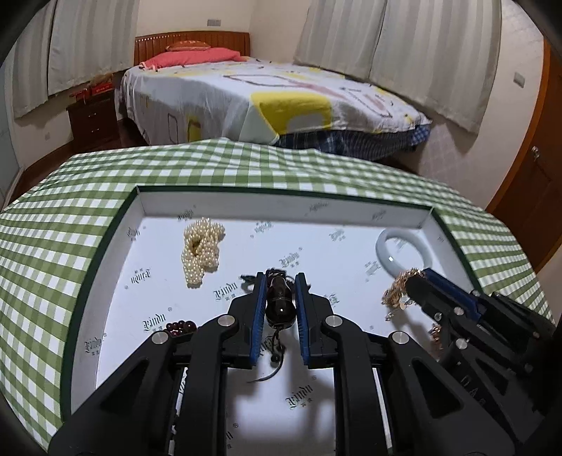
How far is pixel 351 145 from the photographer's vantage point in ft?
2.000

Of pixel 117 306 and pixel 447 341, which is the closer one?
pixel 447 341

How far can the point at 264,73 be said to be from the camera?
2.171 feet

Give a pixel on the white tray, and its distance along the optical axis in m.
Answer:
(141, 207), 0.180 m

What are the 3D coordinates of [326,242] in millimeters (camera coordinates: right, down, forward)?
(42, 16, 199)

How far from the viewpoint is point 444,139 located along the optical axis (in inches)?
43.93

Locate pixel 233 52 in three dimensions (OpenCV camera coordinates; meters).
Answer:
(-0.453, -1.666, 1.534)

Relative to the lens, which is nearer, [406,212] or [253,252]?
[253,252]

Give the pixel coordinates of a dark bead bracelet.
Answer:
(279,302)

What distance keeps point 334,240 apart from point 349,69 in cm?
173.1

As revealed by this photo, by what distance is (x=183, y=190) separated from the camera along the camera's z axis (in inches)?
7.07

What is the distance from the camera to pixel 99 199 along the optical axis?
19.6 cm

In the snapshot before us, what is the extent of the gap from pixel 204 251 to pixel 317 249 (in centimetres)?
9.7

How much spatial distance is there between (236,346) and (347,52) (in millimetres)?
1903

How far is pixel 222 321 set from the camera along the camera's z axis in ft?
0.252

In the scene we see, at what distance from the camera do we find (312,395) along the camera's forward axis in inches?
4.13

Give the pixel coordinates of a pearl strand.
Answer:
(202, 250)

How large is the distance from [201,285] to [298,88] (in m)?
0.506

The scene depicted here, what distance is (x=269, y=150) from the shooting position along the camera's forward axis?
0.351 meters

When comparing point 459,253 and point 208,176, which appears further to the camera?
point 208,176
